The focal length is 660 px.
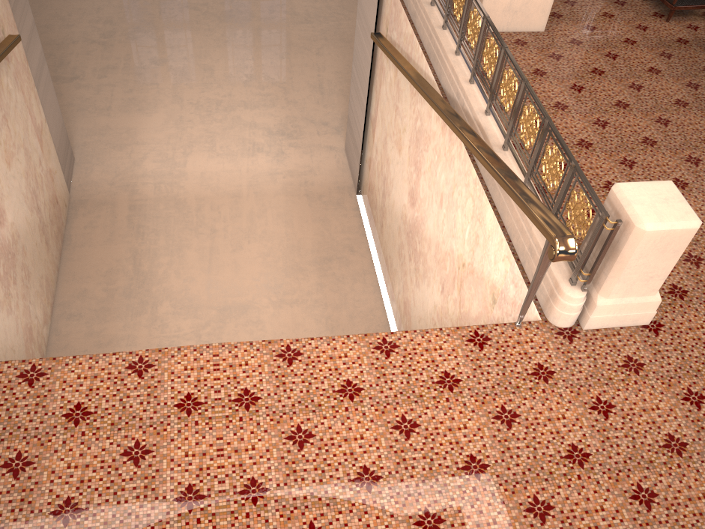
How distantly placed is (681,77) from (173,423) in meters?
5.60

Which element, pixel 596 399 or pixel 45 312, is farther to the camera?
pixel 45 312

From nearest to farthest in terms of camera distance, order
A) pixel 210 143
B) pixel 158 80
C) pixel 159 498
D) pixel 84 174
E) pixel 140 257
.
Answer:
pixel 159 498 → pixel 140 257 → pixel 84 174 → pixel 210 143 → pixel 158 80

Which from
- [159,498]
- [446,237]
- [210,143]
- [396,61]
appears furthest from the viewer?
[210,143]

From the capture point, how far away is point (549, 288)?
13.3ft

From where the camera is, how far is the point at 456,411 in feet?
11.7

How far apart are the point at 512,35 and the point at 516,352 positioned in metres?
3.94

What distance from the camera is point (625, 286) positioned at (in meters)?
3.85

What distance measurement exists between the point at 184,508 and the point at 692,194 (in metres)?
4.31

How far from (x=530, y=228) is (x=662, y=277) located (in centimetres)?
86

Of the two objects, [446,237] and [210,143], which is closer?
[446,237]

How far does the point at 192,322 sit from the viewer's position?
25.1 ft

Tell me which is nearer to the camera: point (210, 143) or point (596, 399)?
point (596, 399)

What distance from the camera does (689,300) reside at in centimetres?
432

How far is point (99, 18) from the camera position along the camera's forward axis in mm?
12482

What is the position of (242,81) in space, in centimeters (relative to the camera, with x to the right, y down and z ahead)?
(-184, -303, 1139)

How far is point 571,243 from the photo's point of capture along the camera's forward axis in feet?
11.2

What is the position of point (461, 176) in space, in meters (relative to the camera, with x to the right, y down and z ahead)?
(0.87, -0.70, 5.43)

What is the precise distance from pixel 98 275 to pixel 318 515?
19.3 feet

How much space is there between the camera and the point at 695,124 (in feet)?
19.1

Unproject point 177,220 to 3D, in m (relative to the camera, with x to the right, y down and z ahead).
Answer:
(-2.32, -0.58, 8.85)

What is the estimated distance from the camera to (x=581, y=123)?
224 inches

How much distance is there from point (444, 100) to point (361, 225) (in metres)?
3.84
